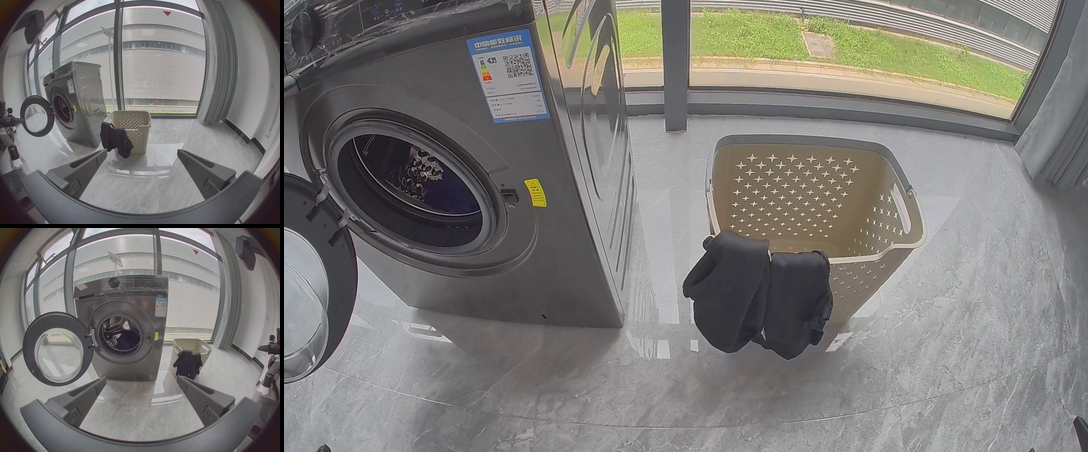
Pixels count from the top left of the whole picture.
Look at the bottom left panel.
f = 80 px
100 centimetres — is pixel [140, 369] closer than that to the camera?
yes
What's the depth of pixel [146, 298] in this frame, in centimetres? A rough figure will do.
37 centimetres
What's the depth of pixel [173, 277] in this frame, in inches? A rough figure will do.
36 inches
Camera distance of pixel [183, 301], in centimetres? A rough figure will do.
108 centimetres
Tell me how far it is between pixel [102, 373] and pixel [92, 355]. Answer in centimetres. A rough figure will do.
26 centimetres
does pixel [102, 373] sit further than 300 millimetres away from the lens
yes
